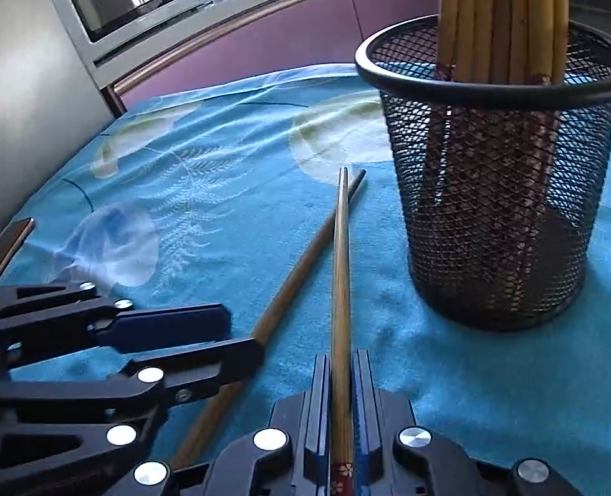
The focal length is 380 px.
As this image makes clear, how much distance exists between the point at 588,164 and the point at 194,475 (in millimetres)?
131

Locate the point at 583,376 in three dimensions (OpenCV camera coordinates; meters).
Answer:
(0.100, 0.045, 0.106)

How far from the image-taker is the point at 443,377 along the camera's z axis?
5.02 inches

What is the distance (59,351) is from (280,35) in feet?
3.019

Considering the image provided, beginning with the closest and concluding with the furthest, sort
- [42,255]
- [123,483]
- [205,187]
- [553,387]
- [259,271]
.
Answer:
[123,483], [553,387], [259,271], [205,187], [42,255]

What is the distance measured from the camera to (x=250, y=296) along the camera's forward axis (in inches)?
7.38

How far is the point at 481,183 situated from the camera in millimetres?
96

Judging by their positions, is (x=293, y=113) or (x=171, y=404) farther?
(x=293, y=113)

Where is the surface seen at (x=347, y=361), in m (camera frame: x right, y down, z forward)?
(0.013, 0.036, 0.119)

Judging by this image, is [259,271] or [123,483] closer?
[123,483]

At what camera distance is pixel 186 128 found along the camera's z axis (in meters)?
0.380

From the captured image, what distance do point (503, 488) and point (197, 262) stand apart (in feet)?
0.642

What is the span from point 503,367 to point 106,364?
0.195 m

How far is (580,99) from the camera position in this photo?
6.3 centimetres

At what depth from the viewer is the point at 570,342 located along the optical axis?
0.384 ft

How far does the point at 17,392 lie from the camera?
3.24 inches

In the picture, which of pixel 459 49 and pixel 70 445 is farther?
pixel 459 49

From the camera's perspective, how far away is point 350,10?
0.978 m

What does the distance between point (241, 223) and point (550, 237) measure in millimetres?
174

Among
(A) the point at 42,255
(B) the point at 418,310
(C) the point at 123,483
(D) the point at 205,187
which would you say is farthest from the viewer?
(A) the point at 42,255

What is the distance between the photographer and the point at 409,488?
65 millimetres

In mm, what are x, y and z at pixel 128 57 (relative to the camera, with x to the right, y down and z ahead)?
(-353, -375, 628)

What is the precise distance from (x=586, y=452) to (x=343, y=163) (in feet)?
0.688
